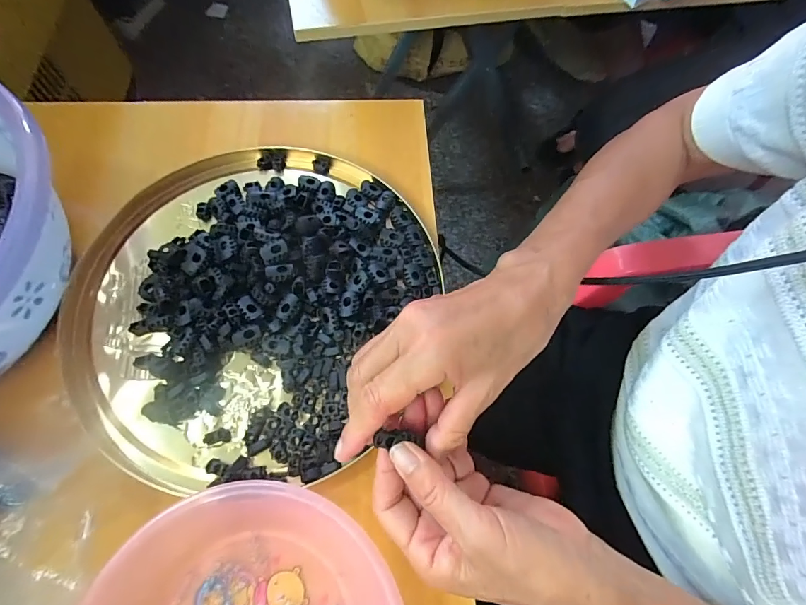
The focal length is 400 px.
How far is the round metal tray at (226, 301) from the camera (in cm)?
32.9
